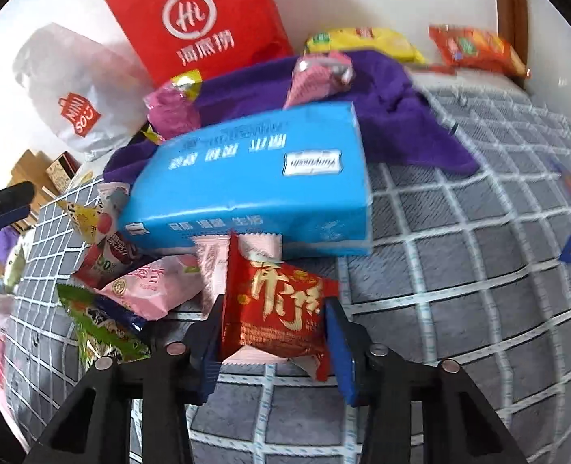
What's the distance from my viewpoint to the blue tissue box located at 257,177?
Close to 118 millimeters.
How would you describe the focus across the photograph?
The objects near the centre are fairly sharp, while the background is blurred.
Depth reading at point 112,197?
134 millimeters or so.
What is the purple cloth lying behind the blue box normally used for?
A cloth of this kind is normally used for wiping, drying or covering things.
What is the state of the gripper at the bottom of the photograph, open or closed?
It is partly open.
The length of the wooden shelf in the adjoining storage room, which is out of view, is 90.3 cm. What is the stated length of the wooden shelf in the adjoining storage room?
90.3 cm
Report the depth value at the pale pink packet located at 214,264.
It's 131 millimeters away.
